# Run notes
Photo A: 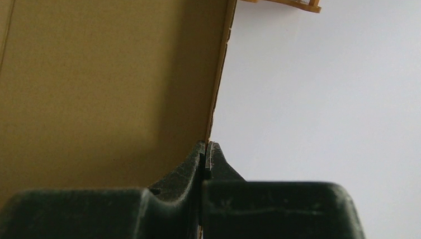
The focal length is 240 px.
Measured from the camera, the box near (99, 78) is 16.9 centimeters away.
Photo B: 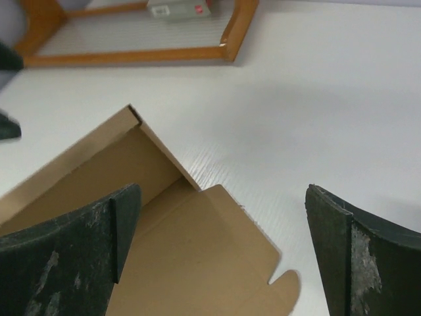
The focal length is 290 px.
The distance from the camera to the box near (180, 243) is 31.5 centimeters.
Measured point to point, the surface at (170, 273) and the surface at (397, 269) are 27.0 centimeters apart.
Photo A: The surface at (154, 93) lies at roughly 17.2 centimeters from the camera.
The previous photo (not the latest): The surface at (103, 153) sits 17.3 centimeters from the camera.
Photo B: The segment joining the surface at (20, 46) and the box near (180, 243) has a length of 58.1 centimeters.
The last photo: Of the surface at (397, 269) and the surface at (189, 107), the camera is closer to the surface at (397, 269).
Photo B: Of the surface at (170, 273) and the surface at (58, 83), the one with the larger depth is the surface at (58, 83).
